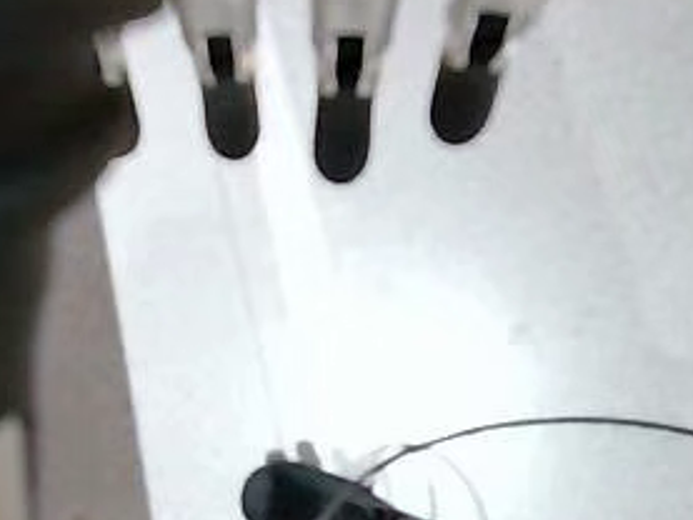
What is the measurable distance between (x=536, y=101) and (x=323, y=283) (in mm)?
239

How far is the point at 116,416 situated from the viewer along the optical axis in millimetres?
627

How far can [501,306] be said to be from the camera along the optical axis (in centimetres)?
66.2

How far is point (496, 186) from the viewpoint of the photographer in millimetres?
696

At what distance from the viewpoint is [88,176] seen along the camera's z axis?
0.066 m

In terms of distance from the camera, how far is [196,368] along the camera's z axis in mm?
641

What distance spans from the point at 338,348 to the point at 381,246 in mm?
95

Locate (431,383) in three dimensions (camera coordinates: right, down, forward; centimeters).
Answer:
(6.7, 10.0, 64.0)

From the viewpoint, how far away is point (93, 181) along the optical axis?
2.65 inches

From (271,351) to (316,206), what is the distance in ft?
0.437

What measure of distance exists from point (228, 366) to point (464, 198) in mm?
242

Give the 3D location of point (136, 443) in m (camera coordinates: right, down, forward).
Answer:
(-0.171, 0.150, 0.620)

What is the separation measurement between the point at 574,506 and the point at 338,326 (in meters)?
0.224

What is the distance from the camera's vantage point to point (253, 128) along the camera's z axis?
0.185m

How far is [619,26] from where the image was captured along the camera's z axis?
744 mm

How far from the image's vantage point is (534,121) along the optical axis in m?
0.716

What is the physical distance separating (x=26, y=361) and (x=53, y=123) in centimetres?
2.3

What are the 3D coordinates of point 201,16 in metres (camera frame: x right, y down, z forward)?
(-0.026, -0.043, 0.142)
